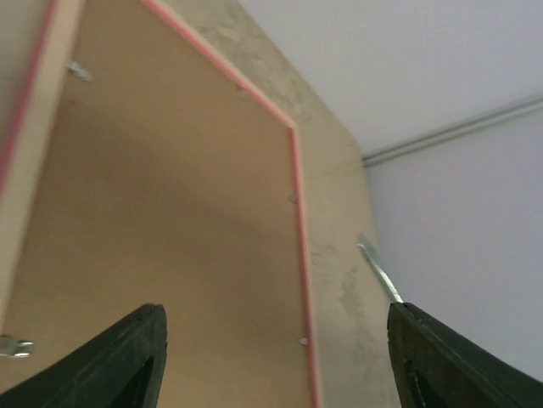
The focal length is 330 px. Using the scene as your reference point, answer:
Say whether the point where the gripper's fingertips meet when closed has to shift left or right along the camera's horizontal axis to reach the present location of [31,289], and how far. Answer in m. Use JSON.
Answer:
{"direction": "left", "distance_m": 0.130}

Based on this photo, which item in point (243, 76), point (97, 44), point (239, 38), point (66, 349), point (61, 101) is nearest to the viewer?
point (66, 349)

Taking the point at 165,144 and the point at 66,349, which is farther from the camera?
the point at 165,144

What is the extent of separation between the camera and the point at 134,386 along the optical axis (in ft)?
0.262

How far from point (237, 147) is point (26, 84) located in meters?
0.203

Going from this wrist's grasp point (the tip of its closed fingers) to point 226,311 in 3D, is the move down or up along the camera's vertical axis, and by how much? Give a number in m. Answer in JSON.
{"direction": "down", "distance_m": 0.060}

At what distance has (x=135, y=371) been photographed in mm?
76

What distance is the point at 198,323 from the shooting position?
0.857 ft

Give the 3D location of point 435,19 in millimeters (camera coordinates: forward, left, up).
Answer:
(535, -266, 303)

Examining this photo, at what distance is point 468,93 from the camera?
2.300 feet

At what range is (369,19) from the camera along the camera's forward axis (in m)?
0.534

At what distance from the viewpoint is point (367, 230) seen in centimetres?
73.0

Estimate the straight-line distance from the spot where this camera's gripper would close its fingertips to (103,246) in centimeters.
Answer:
16.2

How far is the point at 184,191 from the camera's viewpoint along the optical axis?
0.938ft

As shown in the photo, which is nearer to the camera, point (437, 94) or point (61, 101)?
point (61, 101)

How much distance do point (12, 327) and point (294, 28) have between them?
547mm

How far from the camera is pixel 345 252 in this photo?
1.944 ft

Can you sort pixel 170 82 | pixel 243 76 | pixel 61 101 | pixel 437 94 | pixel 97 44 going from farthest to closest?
pixel 437 94, pixel 243 76, pixel 170 82, pixel 97 44, pixel 61 101

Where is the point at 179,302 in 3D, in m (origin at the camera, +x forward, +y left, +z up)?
(0.251, 0.071, -0.074)

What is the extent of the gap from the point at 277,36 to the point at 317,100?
16.6 centimetres

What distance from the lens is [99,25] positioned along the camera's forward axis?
25.7cm

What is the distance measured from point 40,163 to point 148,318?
6.42 inches

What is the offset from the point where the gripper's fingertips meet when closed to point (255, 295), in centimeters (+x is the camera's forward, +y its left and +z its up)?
(23.6, 1.8, -5.6)

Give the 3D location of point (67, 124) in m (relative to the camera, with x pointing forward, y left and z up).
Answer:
(0.214, 0.134, 0.053)

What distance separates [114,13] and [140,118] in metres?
0.093

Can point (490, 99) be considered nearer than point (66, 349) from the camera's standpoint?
No

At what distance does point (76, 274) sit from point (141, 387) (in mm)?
142
